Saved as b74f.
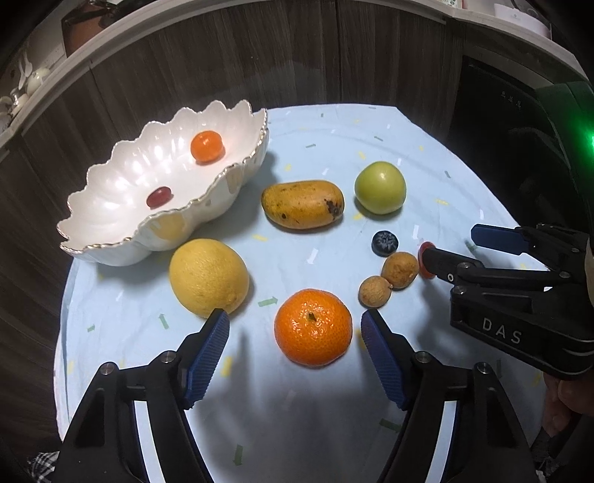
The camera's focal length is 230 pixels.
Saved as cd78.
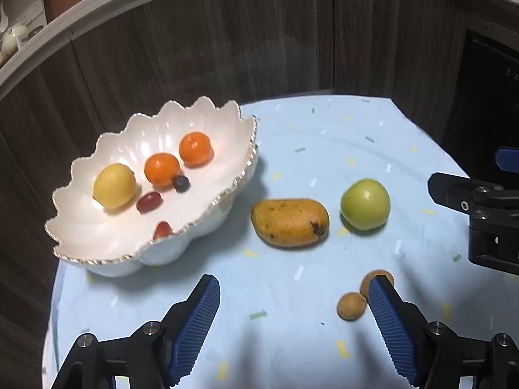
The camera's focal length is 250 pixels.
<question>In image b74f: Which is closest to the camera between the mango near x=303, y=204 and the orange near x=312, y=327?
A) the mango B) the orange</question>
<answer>B</answer>
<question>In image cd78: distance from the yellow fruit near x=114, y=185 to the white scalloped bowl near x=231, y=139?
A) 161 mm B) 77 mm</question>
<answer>A</answer>
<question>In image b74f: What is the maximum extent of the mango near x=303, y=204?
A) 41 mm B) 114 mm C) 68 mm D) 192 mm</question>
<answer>C</answer>
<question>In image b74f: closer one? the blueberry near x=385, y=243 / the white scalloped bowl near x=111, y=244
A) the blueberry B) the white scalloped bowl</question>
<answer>B</answer>
